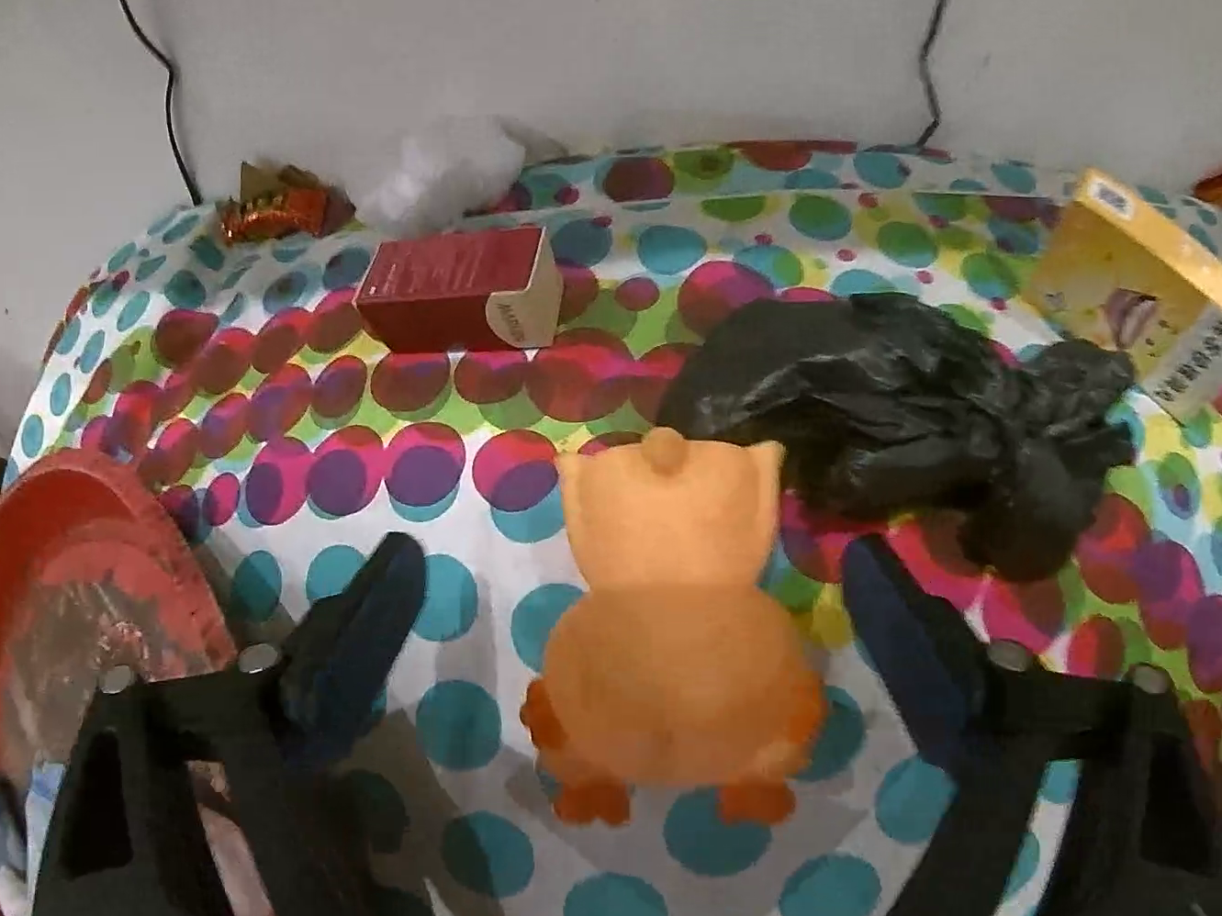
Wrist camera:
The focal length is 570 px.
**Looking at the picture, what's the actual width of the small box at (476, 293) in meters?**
0.038 m

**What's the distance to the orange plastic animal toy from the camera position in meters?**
0.087 m

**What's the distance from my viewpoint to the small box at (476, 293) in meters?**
0.159 m

